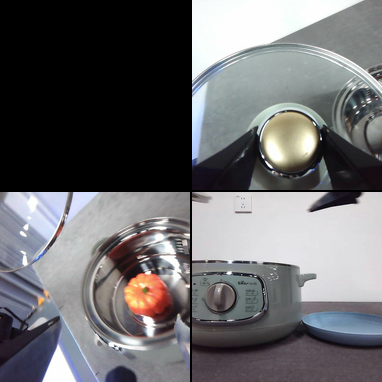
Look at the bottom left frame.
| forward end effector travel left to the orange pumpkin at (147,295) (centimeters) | 16.0 |
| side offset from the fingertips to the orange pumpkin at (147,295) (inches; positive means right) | 2.0 |
